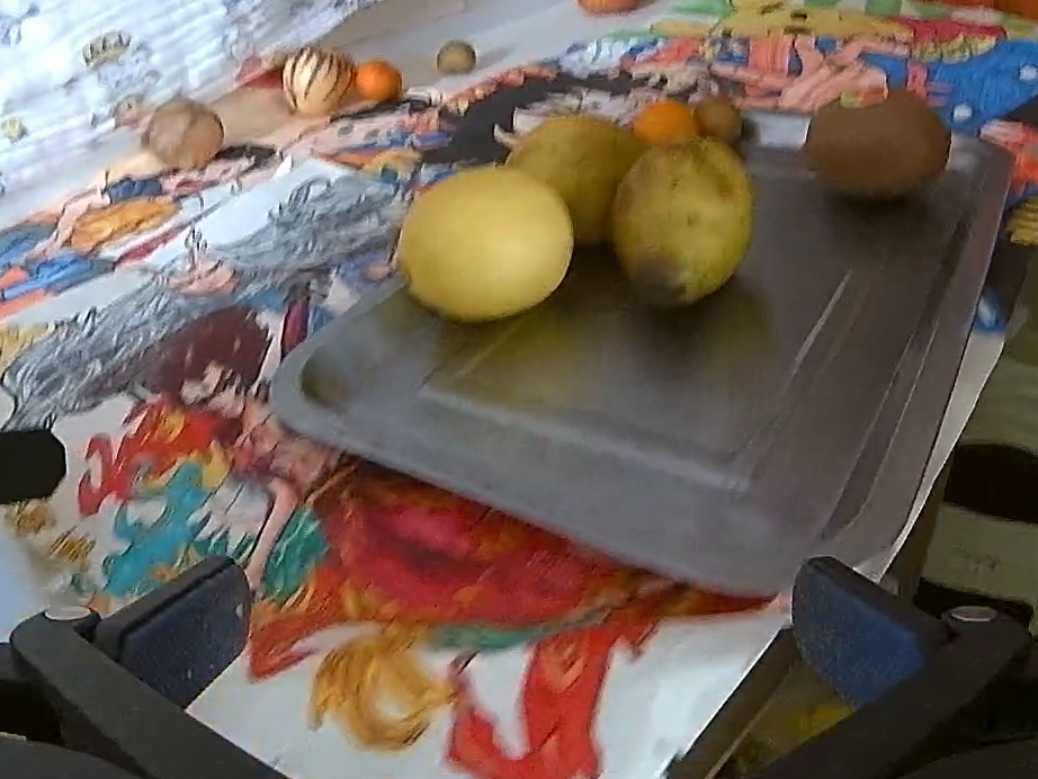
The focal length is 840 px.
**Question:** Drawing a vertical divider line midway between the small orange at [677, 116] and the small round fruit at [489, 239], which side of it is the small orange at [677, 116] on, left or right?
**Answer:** right

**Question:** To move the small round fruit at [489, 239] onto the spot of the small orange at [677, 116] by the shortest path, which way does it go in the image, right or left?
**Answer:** right

